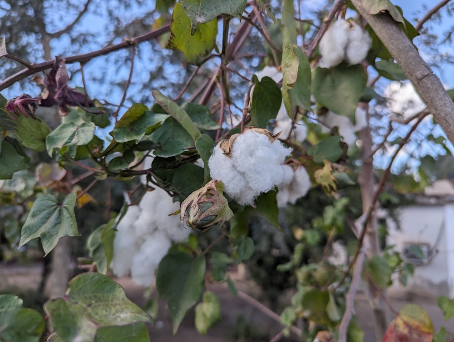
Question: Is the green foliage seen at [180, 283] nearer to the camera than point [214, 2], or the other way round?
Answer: Of point [214, 2] and the green foliage seen at [180, 283], the camera is closer to point [214, 2].

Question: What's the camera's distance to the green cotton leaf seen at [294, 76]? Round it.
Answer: The camera sees the green cotton leaf seen at [294, 76] at a depth of 42 cm.

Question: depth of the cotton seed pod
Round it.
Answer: The cotton seed pod has a depth from the camera of 39 cm.

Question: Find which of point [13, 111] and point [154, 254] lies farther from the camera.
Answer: In terms of distance to the camera, between point [13, 111] and point [154, 254] the larger belongs to point [154, 254].

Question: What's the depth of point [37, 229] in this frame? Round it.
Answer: Point [37, 229] lies at roughly 45 cm from the camera.

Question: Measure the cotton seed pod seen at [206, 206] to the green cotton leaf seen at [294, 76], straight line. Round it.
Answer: As the crow flies, the cotton seed pod seen at [206, 206] to the green cotton leaf seen at [294, 76] is 12 cm.

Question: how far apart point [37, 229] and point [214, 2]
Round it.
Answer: The estimated distance from point [214, 2] to point [37, 229] is 23 cm.

